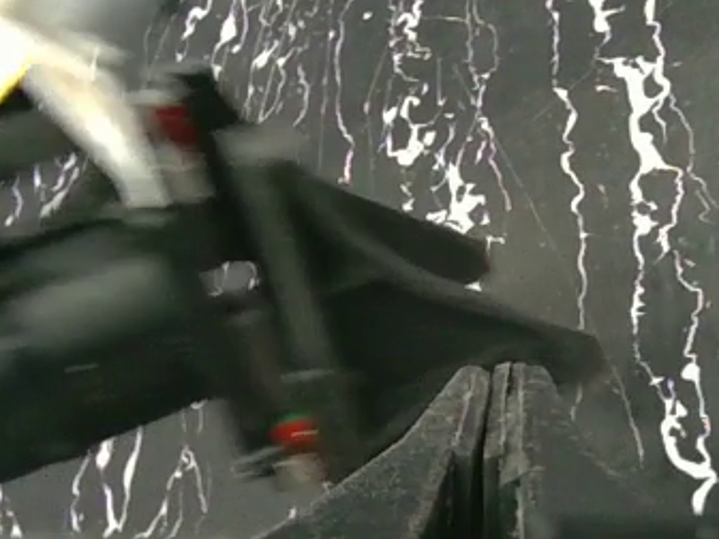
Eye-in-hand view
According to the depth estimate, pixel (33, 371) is 0.23 m from the camera.
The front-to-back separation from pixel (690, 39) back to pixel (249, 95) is 0.20 m.
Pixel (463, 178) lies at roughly 0.45 m from the camera.
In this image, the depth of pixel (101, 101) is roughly 0.23 m.
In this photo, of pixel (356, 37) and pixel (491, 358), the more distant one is pixel (356, 37).
